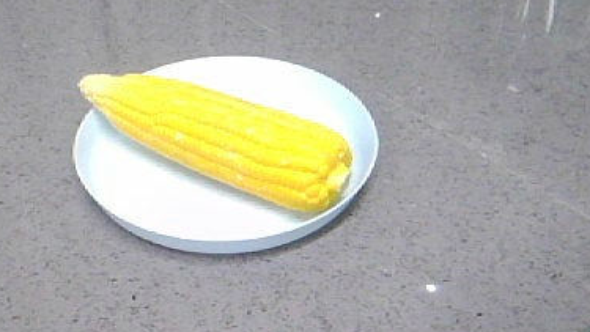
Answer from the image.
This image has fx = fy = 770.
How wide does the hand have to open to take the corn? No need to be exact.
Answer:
Around 2 inches across.
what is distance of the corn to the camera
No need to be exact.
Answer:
Approximately 17 inches.
